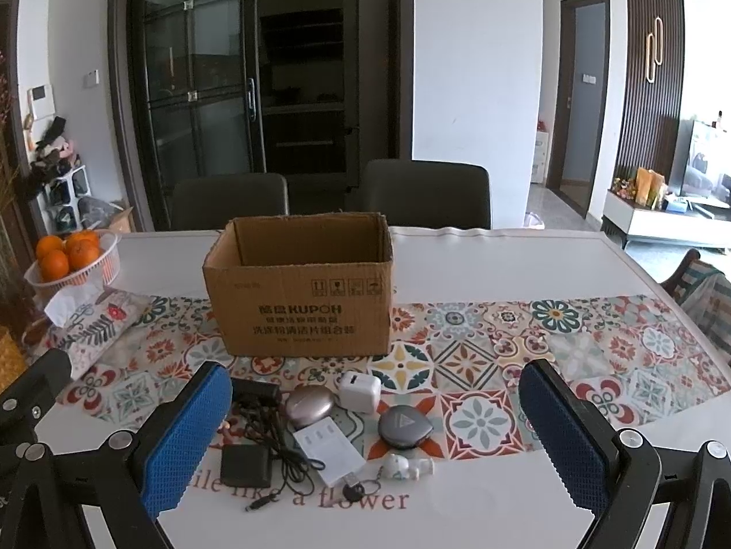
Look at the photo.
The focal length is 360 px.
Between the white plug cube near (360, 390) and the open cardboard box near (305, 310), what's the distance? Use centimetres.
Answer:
Just about 12.0 centimetres.
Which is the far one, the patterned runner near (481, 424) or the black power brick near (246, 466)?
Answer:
Farther: the patterned runner
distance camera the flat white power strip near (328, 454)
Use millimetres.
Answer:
It's about 329 millimetres away.
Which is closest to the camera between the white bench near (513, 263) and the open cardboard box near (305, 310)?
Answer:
The closer one is the open cardboard box.
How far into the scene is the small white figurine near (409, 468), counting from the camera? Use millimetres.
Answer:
It's roughly 309 millimetres from the lens.
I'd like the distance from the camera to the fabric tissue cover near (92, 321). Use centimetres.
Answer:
Roughly 43.4 centimetres from the viewpoint.
